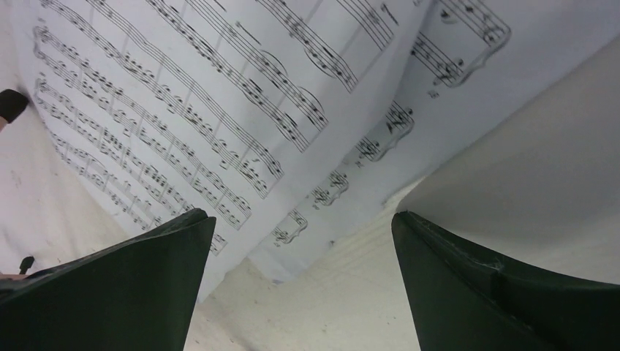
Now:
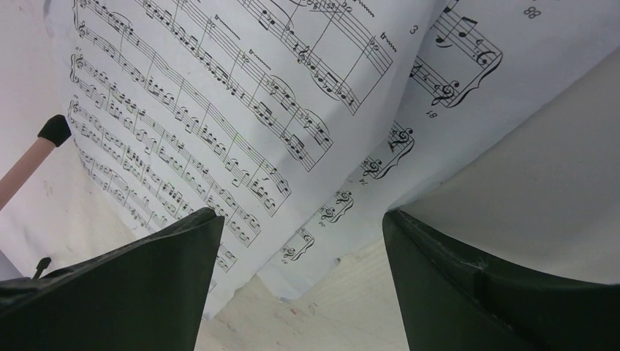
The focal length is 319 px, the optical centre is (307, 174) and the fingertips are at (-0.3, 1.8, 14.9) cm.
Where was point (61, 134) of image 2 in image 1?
[14, 109]
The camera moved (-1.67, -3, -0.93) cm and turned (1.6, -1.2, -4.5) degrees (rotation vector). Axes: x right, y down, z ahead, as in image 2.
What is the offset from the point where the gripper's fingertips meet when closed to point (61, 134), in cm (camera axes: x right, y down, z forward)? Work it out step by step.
In image 1: (14, 109)
Lens distortion: small
Without the rotation = (14, 109) rotated by (-1.6, 1.2, 4.5) degrees = (33, 97)
Shift in y = 97 - 134 = -37 px
Pixels from centre = 97 - 174 = -77 px
Depth = (focal length * move down - pixels from centre * move ahead) / shift = (319 * (-3) - (-77) * (-0.93)) / (-37) = (-957 - 71.61) / (-37) = -1028.61 / (-37) = 27.8 cm
Right of the camera ~ -21.8 cm
Down from the camera ~ -3.6 cm
Offset = (right, down, depth) - fingertips = (-21.8, -3.6, 27.8) - (-0.3, 1.8, 14.9) = (-21.5, -5.4, 12.9) cm
Is that point where the fingertips would close? no
